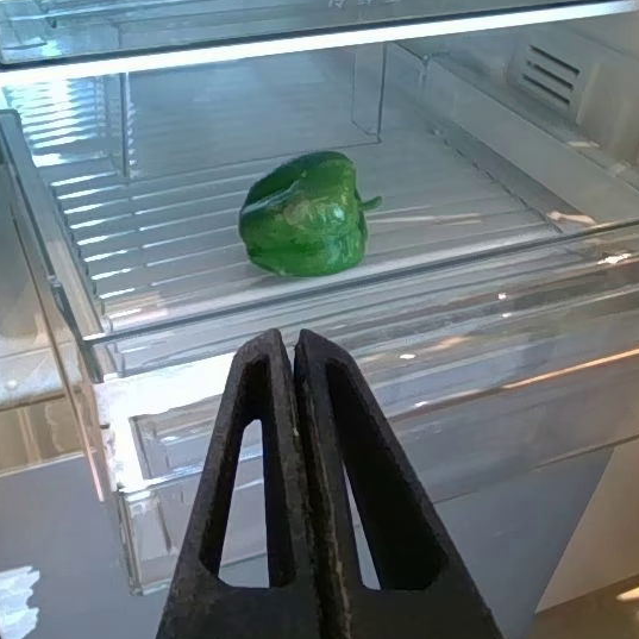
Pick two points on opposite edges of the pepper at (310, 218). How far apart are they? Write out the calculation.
True span ≈ 8.3 cm
Edge pixels: (246, 251), (359, 194)
Span in pixels = sqrt((359 - 246)^2 + (251 - 194)^2) = 127 px
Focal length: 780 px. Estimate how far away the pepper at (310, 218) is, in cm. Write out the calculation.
Depth = focal length * true span / span in pixels = 780 * 8.3 / 127 = 51.0 cm
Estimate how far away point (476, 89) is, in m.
0.70
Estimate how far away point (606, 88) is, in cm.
60.7
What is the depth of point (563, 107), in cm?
64.6
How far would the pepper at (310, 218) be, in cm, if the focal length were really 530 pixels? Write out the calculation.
Depth = focal length * true span / span in pixels = 530 * 8.3 / 127 = 34.6 cm
